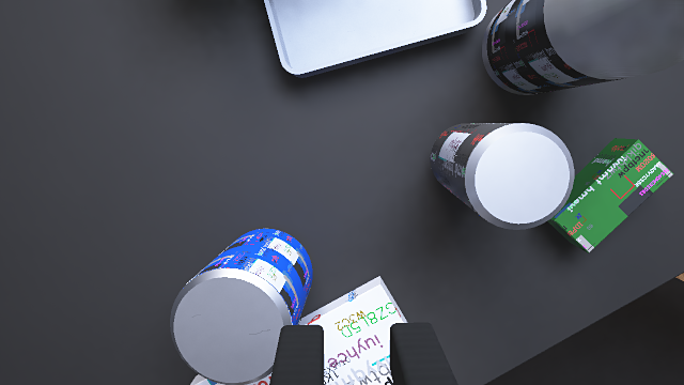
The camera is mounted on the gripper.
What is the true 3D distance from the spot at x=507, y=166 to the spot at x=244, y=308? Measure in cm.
16.4
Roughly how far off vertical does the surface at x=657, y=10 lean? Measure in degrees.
28
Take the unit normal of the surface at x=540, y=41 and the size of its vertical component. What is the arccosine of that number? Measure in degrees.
90
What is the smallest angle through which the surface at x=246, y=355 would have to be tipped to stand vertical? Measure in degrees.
90
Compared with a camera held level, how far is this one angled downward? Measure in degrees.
81
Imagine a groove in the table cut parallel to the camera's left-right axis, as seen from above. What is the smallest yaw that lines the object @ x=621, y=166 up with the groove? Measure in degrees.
47
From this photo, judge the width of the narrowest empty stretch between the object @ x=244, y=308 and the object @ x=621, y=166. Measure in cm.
18.3
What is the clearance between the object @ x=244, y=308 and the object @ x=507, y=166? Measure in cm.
11.8
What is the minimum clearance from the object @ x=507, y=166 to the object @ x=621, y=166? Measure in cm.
4.6
